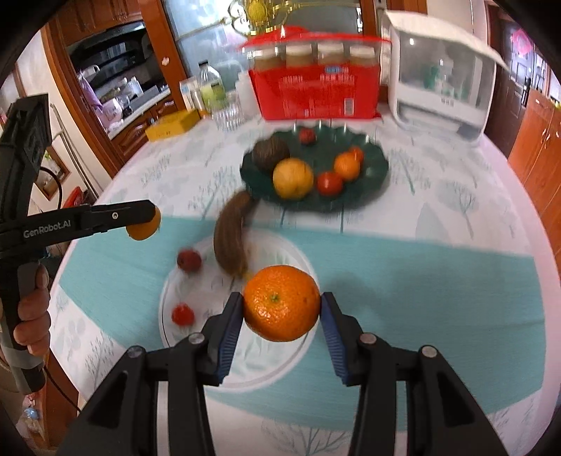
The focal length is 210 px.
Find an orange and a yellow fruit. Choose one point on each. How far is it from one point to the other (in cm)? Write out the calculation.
Orange: at (280, 307), depth ≈ 10.6 cm
Yellow fruit: at (293, 178), depth ≈ 26.6 cm
Difference in the image plane ≈ 11.6 cm
Depth difference = 26.6 − 10.6 = 16.0 cm
Straight-line distance = √(difference in the image plane² + depth difference²) = √(11.6² + 16.0²) = 19.8 cm
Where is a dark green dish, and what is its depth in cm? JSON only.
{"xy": [367, 168], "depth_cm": 30.2}
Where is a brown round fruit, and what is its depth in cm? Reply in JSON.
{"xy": [267, 152], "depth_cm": 30.0}
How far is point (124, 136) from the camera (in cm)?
106.0
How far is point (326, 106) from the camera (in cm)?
41.2
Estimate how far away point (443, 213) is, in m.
0.252
